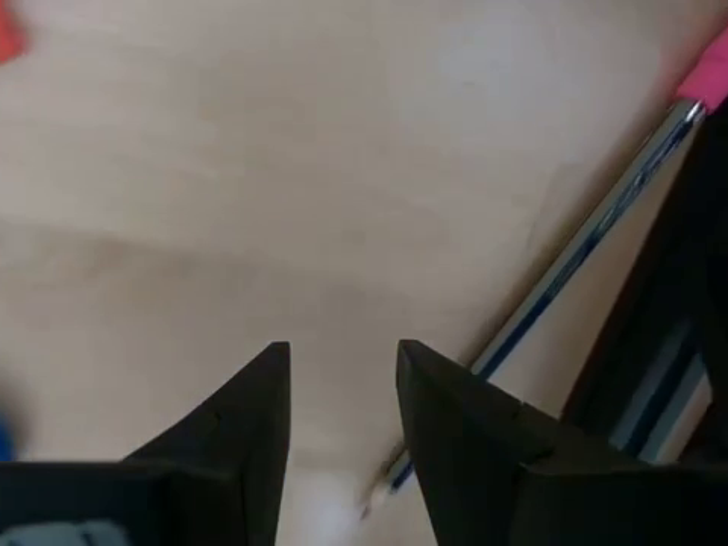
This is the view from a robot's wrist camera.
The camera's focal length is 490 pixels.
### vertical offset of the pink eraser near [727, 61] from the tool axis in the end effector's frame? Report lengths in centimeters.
Move the gripper 6.3 cm up.

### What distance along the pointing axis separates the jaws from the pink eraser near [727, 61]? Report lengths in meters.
0.040 m ahead.

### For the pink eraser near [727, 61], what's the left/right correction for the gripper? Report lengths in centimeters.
About 10.0 cm right, I think.

